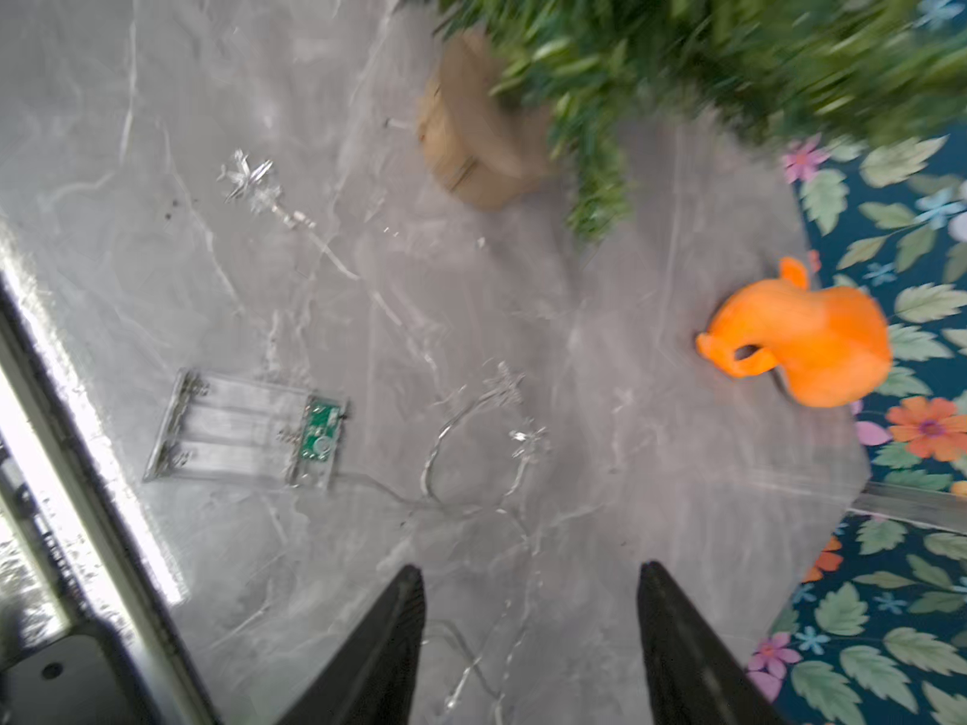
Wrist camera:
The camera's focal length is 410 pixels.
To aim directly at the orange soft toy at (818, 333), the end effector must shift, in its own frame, down.
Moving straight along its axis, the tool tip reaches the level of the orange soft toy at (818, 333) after 29.5 centimetres.
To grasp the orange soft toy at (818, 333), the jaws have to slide right.
